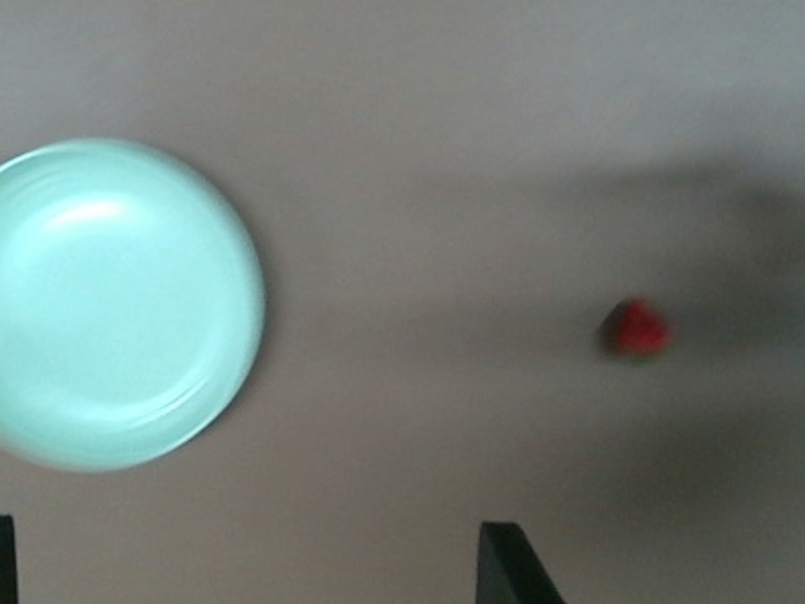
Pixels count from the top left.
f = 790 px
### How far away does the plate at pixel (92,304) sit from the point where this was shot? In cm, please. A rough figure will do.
Looks like 49 cm.

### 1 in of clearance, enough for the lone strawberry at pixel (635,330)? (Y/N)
N

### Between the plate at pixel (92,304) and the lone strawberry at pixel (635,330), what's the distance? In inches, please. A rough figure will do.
Around 13 in, point to point.

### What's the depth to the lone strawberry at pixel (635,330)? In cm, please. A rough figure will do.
Maybe 49 cm.

